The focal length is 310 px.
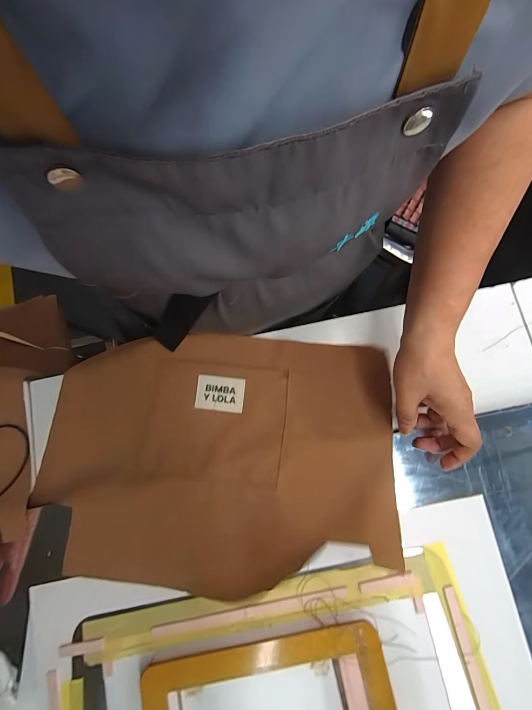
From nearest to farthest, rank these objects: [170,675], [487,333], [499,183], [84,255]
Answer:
[84,255]
[499,183]
[170,675]
[487,333]

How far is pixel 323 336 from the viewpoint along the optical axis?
39.6cm

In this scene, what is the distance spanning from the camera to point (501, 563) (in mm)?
324

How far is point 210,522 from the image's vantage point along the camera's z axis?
342 millimetres

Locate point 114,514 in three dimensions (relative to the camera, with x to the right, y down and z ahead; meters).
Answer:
(-0.169, 0.178, 0.348)

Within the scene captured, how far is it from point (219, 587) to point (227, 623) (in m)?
0.04

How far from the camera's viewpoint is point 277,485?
34.1cm

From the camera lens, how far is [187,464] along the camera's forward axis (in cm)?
36.5

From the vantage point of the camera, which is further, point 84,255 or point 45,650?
point 45,650

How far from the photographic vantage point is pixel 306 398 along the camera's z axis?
0.37m

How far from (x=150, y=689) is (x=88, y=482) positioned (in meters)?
0.21

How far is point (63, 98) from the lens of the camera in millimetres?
135

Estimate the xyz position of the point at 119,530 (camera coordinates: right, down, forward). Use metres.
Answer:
(-0.162, 0.194, 0.344)

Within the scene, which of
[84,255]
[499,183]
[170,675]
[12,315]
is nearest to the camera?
[84,255]

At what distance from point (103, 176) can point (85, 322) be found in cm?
88.5

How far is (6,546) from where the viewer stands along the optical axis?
14.34 inches

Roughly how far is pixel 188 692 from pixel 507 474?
40.1 centimetres

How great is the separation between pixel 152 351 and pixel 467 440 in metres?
0.36

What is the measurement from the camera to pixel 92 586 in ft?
1.10

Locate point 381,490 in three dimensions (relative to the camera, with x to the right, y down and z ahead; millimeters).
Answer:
(117, 137, 315)

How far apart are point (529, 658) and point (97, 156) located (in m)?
0.54

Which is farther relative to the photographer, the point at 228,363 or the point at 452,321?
the point at 228,363

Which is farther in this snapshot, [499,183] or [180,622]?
[180,622]
